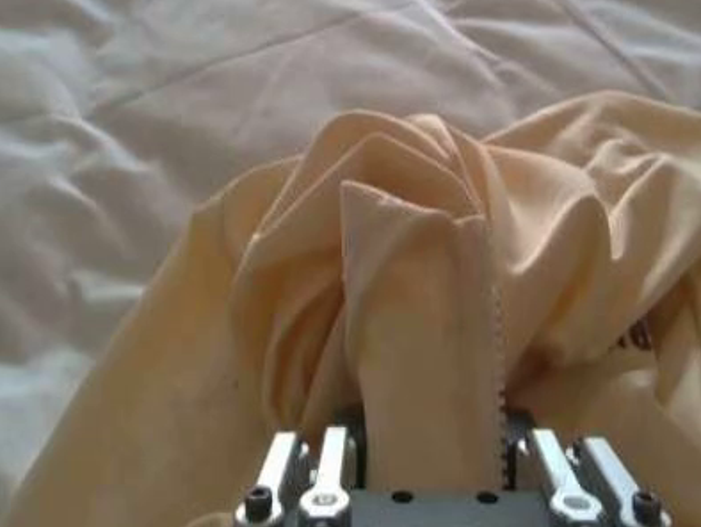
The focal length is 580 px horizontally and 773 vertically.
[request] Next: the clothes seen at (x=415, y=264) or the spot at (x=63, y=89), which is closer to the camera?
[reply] clothes seen at (x=415, y=264)
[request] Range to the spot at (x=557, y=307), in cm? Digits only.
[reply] 20.7
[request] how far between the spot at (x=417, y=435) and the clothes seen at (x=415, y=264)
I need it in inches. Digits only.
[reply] 1.6
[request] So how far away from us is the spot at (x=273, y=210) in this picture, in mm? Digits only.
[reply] 244
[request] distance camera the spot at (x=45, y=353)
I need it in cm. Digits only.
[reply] 30.3
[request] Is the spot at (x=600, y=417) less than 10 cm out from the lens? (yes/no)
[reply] no
